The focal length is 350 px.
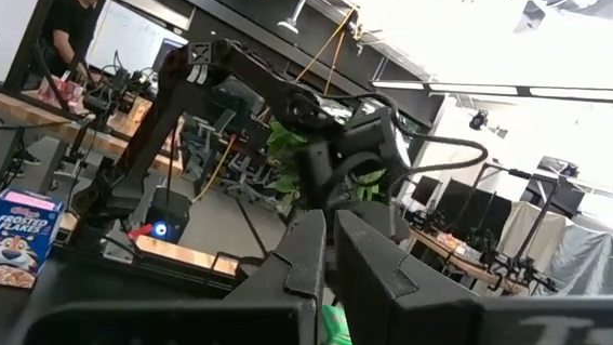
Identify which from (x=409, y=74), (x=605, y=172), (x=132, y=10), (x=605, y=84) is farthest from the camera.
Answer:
(x=409, y=74)

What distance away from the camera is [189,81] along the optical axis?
559 mm

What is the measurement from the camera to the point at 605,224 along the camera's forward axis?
3983 mm

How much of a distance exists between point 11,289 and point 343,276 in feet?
1.912

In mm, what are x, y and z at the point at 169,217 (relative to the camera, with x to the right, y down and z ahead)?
(-774, 255, 1978)

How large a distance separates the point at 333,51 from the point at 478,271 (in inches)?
124.36

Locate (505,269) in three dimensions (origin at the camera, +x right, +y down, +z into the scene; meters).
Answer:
(1.792, 0.876, 3.181)

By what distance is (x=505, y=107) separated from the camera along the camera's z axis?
4.682 metres

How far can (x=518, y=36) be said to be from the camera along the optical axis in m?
3.379

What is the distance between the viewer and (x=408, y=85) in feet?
16.387

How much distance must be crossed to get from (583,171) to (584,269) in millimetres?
1291

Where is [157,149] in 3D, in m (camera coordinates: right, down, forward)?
(-0.257, -0.039, 0.602)

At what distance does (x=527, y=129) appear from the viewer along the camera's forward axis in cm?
451.4

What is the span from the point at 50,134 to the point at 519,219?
3.835m

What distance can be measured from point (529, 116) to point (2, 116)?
5172mm

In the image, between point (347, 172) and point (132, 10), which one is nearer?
point (347, 172)

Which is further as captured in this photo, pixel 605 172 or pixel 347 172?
pixel 605 172

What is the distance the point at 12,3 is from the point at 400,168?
58.75 inches

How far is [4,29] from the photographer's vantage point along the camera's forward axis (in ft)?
3.931

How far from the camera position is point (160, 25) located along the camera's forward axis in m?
3.642

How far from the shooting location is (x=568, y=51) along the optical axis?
10.526 feet

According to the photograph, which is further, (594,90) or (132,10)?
(132,10)

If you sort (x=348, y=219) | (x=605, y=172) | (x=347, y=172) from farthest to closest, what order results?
(x=605, y=172)
(x=347, y=172)
(x=348, y=219)
